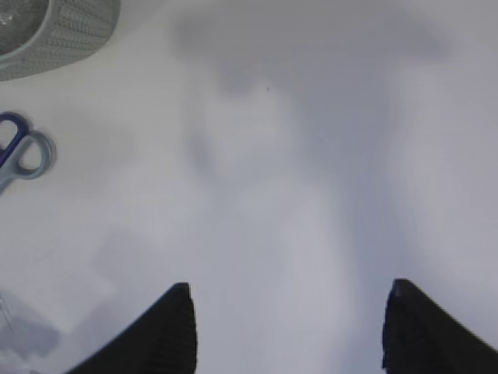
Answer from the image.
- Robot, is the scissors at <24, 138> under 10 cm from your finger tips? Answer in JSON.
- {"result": false}
